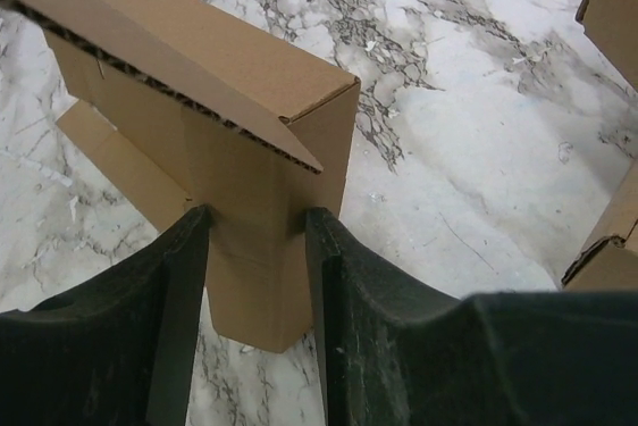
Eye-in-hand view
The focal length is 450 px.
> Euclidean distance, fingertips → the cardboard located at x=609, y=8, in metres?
roughly 0.143 m
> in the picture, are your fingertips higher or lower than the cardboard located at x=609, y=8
lower
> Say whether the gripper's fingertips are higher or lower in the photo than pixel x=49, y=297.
higher
